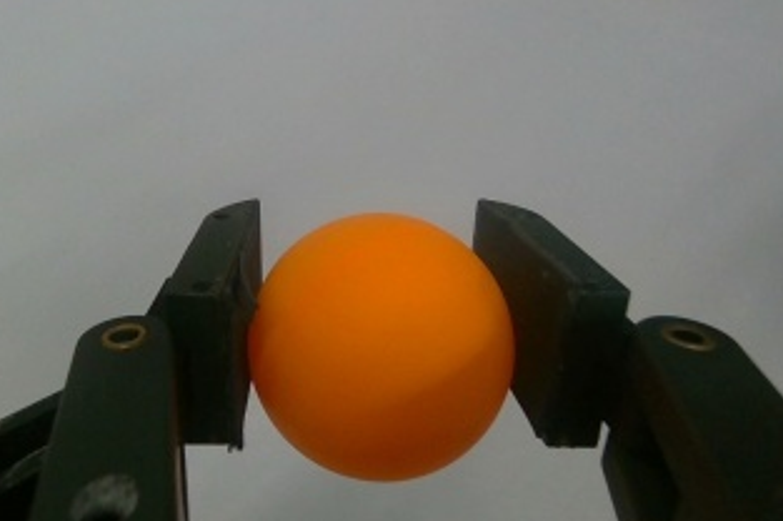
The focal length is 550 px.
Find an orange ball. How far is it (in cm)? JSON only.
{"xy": [383, 349], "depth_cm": 7.5}
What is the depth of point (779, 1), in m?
0.344
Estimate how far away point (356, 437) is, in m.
0.077
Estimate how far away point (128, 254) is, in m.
0.216
